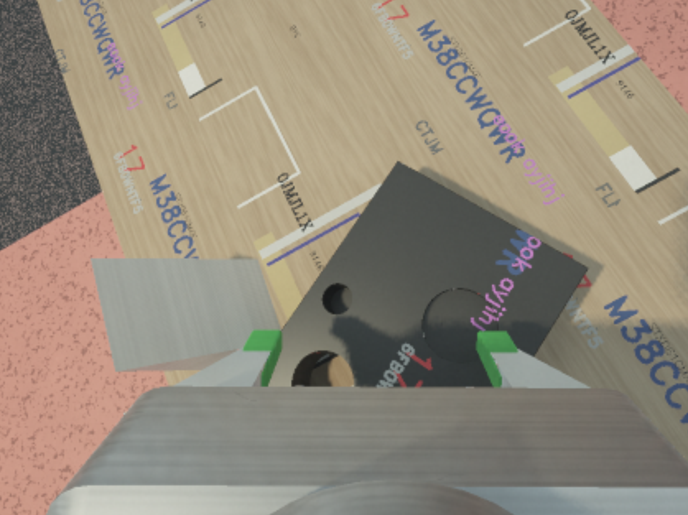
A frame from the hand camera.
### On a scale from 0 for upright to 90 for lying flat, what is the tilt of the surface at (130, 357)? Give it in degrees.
26°

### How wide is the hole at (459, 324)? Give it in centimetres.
2.8 cm

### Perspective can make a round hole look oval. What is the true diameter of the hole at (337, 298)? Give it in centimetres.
1.3 cm

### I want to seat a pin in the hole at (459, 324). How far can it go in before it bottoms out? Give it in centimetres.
0.4 cm

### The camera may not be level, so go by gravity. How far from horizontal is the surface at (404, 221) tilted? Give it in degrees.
0°

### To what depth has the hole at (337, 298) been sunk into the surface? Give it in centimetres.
1.3 cm

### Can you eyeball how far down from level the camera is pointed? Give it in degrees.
71°

